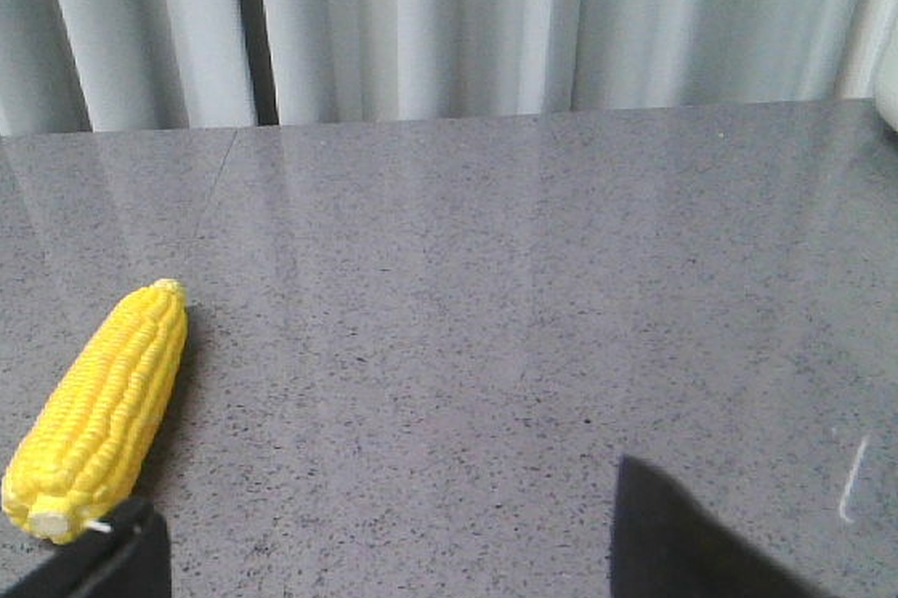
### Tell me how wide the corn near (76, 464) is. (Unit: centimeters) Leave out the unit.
4.8

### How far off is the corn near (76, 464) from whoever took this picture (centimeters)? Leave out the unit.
31.6

